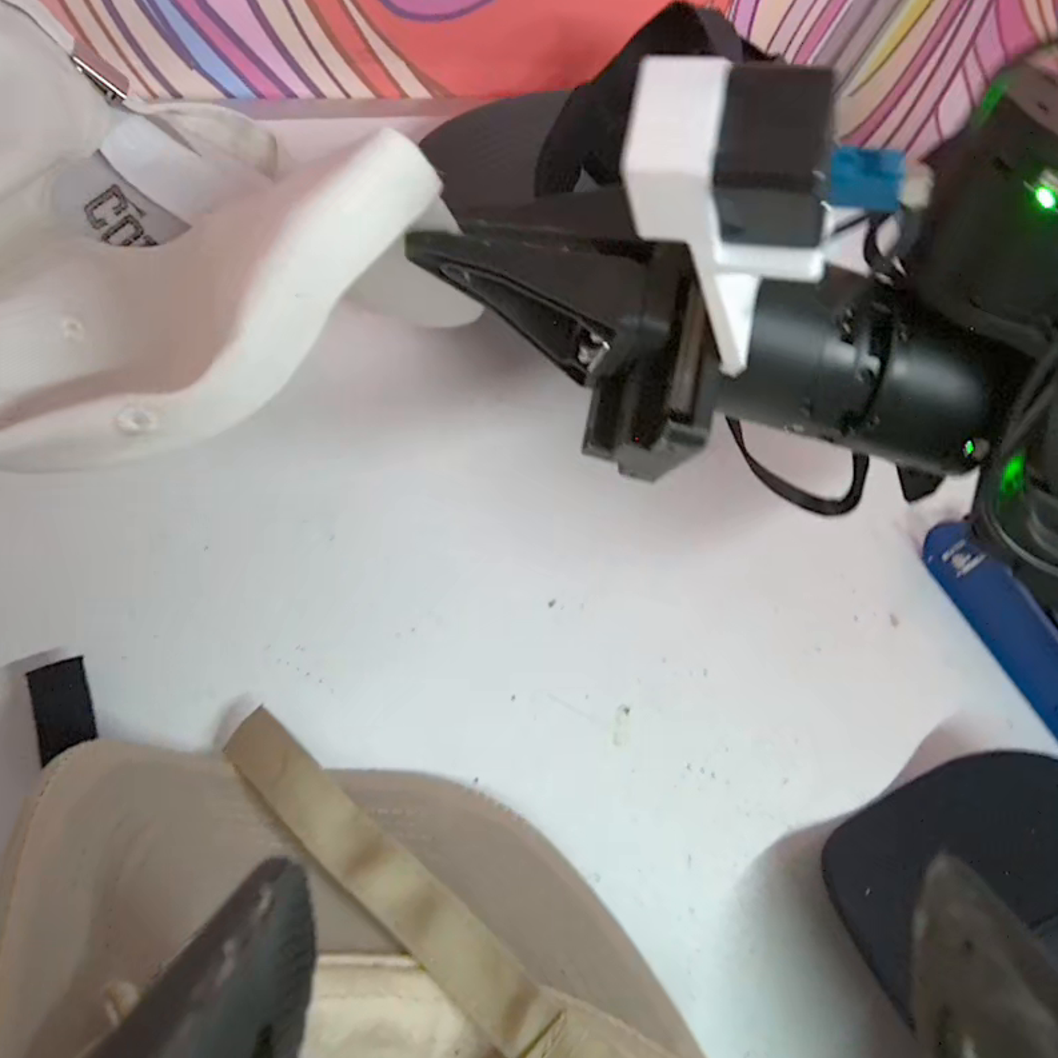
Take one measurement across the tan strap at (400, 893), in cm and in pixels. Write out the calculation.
Real size ≈ 12.9 cm
Edges: (239, 728), (539, 1036)
Size in pixels = √((539 − 239)² + (1036 − 728)²) = 430 px
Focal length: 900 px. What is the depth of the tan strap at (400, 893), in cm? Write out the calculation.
Distance = focal length × real size / size in pixels = 900 × 12.9 / 430 = 27.0 cm
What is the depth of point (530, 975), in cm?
25.3
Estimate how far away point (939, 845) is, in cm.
37.0
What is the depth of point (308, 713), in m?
0.317
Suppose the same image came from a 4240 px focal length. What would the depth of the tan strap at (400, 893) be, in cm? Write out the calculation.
Distance = focal length × real size / size in pixels = 4240 × 12.9 / 430 = 127.2 cm
